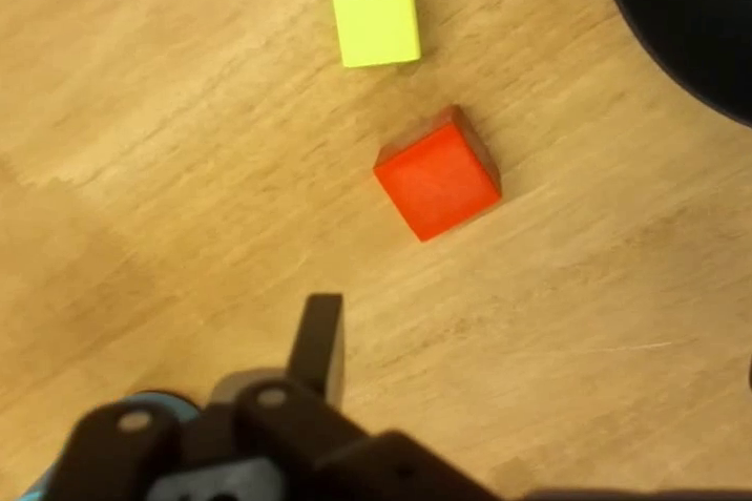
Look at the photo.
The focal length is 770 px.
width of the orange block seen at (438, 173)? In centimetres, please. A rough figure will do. about 4 cm
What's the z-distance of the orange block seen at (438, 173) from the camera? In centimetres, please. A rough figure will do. about 29 cm
